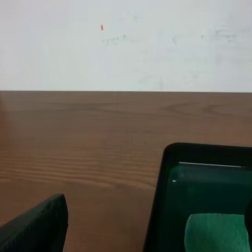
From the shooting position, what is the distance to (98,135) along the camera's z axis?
1.492ft

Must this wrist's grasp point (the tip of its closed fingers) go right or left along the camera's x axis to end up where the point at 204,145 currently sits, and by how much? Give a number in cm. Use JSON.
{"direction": "right", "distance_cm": 10.4}

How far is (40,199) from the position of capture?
330 mm

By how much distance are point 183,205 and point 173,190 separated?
0.027 m

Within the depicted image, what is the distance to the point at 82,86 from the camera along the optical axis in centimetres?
65.9

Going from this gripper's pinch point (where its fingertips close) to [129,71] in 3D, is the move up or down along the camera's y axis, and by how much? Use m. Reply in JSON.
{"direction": "up", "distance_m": 0.176}

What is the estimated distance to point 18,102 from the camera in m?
0.636

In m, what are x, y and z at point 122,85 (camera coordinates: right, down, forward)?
(-0.007, -0.110, 0.629)

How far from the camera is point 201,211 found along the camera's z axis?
27.1 centimetres

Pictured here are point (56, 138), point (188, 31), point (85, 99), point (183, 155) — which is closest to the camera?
point (183, 155)

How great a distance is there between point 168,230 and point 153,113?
291mm

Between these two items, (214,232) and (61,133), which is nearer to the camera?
(214,232)

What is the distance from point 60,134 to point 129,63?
0.832 feet

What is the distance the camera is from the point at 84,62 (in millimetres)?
620

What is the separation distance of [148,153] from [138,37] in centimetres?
30.9

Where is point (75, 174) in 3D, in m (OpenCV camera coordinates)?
(-0.077, 0.075, 0.365)

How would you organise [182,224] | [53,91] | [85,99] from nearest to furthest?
1. [182,224]
2. [85,99]
3. [53,91]

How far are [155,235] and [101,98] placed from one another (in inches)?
16.39

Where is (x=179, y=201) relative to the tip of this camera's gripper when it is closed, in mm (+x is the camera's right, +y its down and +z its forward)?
(58, 64, 195)

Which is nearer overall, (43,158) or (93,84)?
(43,158)

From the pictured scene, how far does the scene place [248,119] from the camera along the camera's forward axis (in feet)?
1.444

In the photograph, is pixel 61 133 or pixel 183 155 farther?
pixel 61 133

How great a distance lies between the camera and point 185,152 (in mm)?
336

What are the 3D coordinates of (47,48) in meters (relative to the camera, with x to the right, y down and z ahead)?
(-0.202, -0.204, 0.624)

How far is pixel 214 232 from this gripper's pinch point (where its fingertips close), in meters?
0.159

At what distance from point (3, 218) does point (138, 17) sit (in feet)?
1.538

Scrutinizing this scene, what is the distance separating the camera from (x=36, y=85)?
692 millimetres
